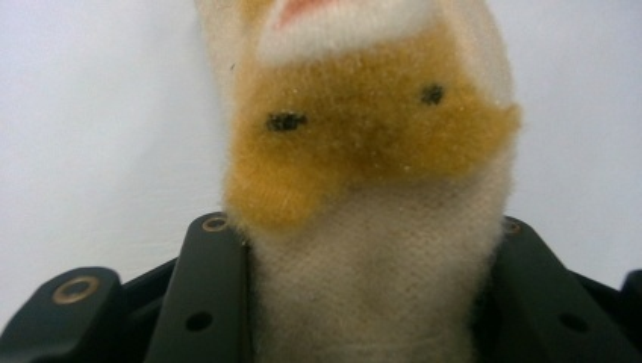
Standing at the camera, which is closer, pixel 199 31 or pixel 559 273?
pixel 559 273

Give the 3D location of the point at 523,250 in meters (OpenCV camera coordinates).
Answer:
(0.043, 0.014, 0.069)

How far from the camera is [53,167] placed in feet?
0.401

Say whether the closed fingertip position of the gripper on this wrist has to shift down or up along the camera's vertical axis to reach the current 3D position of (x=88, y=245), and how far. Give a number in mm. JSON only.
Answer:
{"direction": "down", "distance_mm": 21}

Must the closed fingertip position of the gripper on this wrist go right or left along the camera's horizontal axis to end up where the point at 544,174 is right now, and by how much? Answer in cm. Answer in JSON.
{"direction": "right", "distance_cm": 7.6}

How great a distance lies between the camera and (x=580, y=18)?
14.0 centimetres

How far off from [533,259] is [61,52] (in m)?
0.177

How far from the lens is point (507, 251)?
0.068m

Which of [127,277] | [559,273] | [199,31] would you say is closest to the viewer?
[559,273]

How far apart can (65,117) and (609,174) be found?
8.34 inches

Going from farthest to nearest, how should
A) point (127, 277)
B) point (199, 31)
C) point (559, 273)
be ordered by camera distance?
point (199, 31), point (127, 277), point (559, 273)

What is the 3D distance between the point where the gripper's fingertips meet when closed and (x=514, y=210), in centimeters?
6.4

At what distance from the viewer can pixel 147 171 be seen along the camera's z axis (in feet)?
0.402

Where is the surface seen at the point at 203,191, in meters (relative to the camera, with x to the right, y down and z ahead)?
(-0.043, 0.004, 0.121)

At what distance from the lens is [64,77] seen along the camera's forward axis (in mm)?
131

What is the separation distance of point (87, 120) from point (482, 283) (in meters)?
0.145

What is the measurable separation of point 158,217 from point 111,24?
8.5 cm

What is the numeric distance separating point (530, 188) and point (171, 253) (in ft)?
0.442

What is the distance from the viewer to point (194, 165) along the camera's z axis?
0.405ft

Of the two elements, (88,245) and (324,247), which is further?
(88,245)

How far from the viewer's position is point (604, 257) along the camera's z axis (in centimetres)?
11.9

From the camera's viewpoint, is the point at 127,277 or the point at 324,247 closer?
the point at 324,247

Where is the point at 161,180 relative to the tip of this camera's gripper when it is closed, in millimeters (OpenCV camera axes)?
(-69, -2, 10)

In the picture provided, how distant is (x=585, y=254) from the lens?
0.119 meters

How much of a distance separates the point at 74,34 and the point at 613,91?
0.732 ft

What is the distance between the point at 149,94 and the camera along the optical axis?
13.0cm

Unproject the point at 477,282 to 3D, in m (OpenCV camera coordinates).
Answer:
(0.031, 0.020, 0.066)
